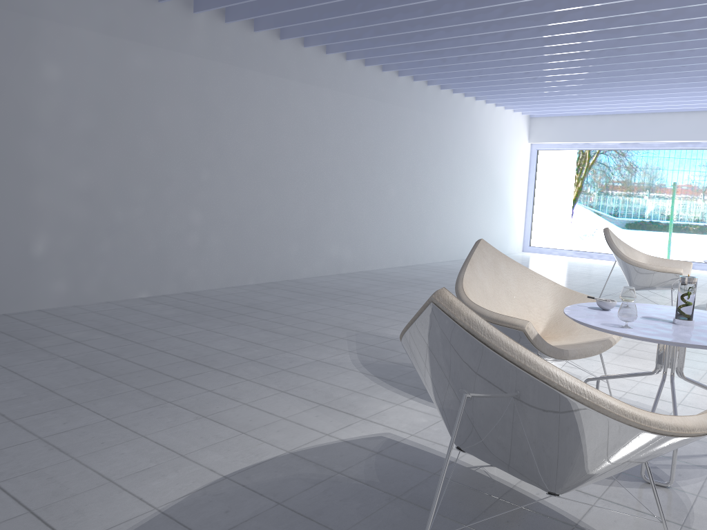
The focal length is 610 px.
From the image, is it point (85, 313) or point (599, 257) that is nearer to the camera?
point (85, 313)

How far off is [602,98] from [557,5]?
4.66 metres

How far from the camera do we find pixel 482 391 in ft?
5.11

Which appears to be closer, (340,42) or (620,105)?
(340,42)

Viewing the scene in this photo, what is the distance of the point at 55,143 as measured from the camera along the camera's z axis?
4517 mm

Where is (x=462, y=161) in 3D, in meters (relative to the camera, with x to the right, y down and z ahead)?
(1.65, -1.57, 9.30)

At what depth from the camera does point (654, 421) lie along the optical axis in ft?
4.61

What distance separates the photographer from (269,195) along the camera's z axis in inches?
246

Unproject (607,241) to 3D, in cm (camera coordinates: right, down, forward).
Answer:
(234, -22, 565)

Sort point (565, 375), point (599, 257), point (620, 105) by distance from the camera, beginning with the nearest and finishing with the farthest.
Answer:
point (565, 375), point (620, 105), point (599, 257)

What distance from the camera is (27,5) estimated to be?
426 centimetres

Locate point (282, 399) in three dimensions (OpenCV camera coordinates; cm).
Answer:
(-33, 63, 288)

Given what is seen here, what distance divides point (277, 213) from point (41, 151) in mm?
2440

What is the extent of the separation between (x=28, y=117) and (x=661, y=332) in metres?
4.24

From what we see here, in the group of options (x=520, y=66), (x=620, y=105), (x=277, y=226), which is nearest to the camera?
(x=277, y=226)

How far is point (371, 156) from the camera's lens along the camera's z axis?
752cm

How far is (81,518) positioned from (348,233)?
5.71 metres

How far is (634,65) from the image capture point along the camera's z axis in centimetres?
669

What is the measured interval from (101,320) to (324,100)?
3.60 meters

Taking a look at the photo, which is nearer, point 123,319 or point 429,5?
point 123,319

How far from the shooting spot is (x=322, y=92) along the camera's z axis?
264 inches

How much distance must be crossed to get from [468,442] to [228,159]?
455cm

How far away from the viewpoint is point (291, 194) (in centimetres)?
651
